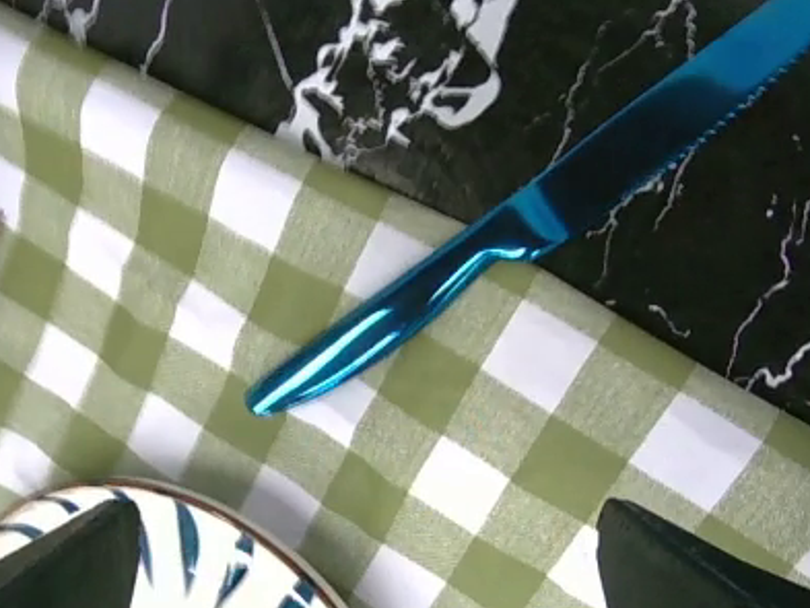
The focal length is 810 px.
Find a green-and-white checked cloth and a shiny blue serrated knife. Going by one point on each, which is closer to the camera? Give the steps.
Green-and-white checked cloth: pixel (182, 248), depth ≈ 26.6 cm
Shiny blue serrated knife: pixel (662, 126), depth ≈ 21.5 cm
Compare the depths: 21.5 < 26.6
Closer: shiny blue serrated knife
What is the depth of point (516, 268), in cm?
23.4
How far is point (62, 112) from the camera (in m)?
0.255
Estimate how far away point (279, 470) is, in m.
0.279
